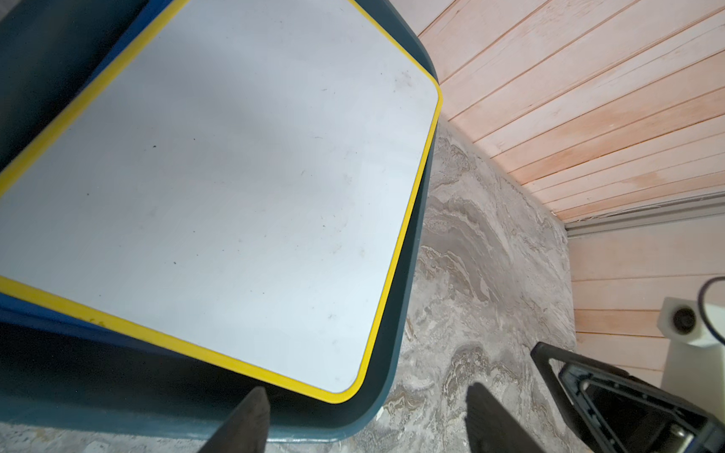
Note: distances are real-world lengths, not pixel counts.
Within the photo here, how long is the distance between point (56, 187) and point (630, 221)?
0.971 metres

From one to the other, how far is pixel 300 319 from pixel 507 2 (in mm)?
375

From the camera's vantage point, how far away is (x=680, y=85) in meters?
0.388

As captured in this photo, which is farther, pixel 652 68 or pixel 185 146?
pixel 652 68

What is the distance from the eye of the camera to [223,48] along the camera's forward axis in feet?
0.604

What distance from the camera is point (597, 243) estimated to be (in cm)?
72.9

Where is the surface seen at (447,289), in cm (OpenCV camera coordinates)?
(11.4, 8.1, 37.8)

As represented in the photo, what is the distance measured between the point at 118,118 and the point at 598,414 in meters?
0.327

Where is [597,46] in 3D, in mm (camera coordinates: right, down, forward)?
(294, -210, 354)

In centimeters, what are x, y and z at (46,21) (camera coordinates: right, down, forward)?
(-13.2, -8.0, 12.4)

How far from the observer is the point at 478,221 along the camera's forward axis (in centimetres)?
45.7

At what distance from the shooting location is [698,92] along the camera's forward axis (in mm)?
393

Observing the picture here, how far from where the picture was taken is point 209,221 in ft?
0.545

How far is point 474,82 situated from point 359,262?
1.130 ft

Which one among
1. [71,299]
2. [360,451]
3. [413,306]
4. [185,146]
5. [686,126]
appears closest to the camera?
[71,299]

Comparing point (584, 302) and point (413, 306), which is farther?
point (584, 302)

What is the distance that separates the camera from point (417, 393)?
313mm

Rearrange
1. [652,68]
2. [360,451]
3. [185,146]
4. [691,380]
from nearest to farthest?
[185,146] → [691,380] → [360,451] → [652,68]

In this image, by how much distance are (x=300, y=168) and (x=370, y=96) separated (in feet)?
0.306

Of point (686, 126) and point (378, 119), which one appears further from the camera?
point (686, 126)

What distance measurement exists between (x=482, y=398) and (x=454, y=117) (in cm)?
47.1

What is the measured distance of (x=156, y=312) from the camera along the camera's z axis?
147 millimetres

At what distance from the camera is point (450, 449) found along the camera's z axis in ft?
1.083
